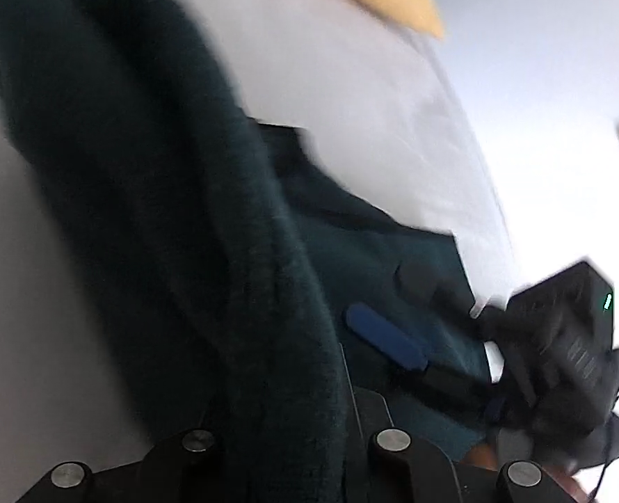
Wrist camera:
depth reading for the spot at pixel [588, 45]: 136.8 centimeters.
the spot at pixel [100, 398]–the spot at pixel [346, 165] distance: 30.5 centimeters.
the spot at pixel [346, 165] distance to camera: 40.3 centimeters.
